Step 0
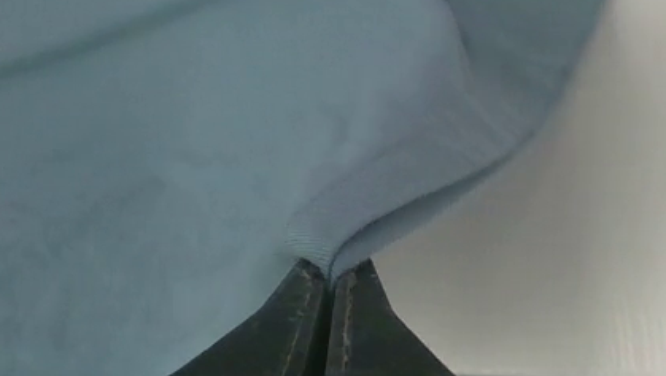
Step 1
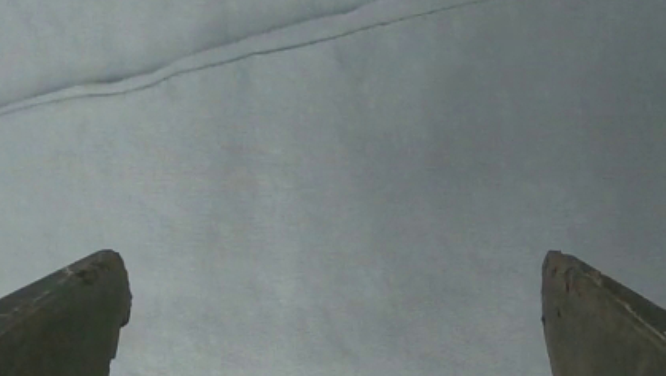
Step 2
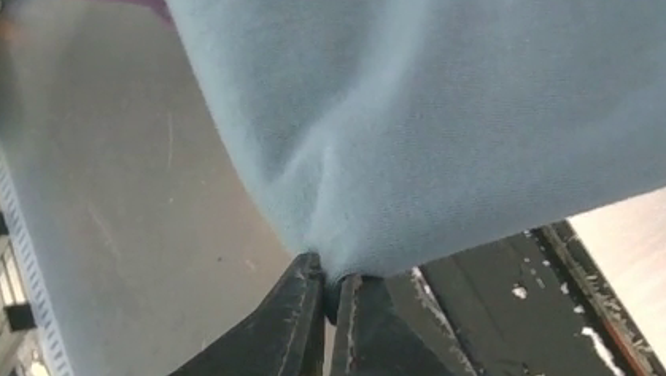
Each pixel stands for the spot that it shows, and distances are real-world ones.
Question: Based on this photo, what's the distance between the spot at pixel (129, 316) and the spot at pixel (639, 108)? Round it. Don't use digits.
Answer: Forty-six centimetres

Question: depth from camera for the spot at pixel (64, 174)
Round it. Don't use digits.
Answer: Sixty-three centimetres

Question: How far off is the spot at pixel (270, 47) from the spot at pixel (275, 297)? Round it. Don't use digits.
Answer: Eight centimetres

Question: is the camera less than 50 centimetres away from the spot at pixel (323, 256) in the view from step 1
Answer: Yes

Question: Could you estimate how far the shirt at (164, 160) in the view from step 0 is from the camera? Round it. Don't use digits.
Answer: Forty-eight centimetres

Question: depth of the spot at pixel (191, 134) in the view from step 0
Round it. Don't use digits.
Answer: Forty-eight centimetres

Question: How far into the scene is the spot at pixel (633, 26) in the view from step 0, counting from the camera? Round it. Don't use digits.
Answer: Thirty-five centimetres

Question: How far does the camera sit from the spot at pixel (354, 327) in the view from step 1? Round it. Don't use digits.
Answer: Twenty-two centimetres

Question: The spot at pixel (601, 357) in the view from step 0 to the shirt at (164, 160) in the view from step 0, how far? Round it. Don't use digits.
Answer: Thirty-one centimetres

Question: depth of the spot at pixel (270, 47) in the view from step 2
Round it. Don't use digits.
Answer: Seventeen centimetres

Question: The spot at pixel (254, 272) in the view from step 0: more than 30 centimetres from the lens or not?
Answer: Yes

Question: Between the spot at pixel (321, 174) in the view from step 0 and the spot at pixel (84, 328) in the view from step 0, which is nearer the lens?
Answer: The spot at pixel (321, 174) in the view from step 0

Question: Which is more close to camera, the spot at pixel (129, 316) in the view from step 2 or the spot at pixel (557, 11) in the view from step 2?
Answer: The spot at pixel (557, 11) in the view from step 2

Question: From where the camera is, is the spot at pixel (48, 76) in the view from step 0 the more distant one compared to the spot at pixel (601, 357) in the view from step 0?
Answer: Yes

